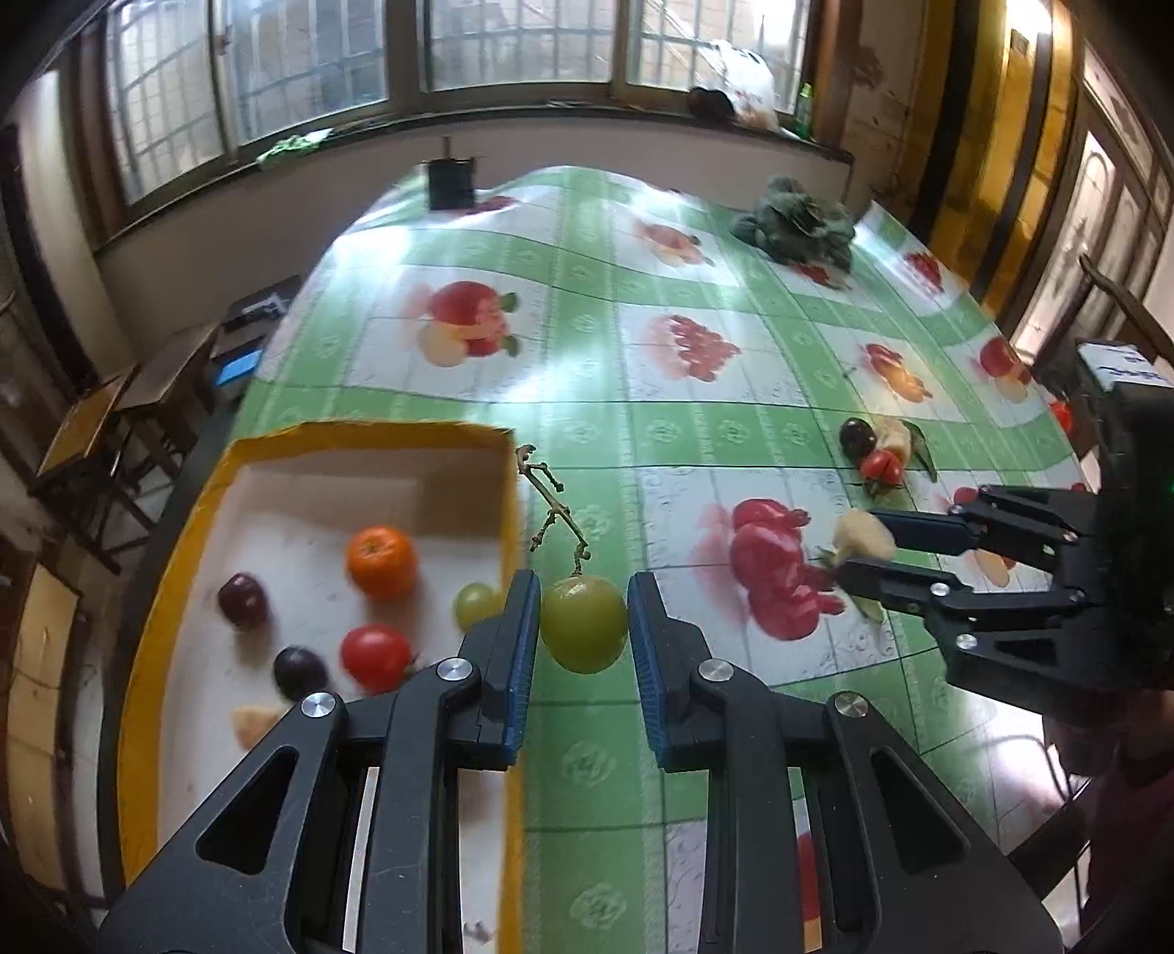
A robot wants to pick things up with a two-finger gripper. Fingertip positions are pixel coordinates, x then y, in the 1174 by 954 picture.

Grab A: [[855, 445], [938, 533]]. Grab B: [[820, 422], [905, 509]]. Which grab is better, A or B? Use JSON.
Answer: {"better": "B", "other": "finger_hits_object"}

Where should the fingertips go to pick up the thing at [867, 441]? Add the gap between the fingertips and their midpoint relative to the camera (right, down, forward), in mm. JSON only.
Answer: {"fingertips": [[841, 463], [916, 452]], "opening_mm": 88, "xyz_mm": [219, -16, 276]}

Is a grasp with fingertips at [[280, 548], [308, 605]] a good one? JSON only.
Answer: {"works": false, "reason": "misses"}

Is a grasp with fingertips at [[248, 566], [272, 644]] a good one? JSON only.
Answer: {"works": true}

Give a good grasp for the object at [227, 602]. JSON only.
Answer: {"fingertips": [[225, 636], [278, 580]]}

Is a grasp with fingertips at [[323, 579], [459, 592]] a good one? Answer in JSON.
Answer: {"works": true}

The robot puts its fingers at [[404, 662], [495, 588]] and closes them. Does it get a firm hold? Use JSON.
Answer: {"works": false, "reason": "misses"}

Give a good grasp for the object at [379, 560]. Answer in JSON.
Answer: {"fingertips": [[346, 608], [434, 545]]}

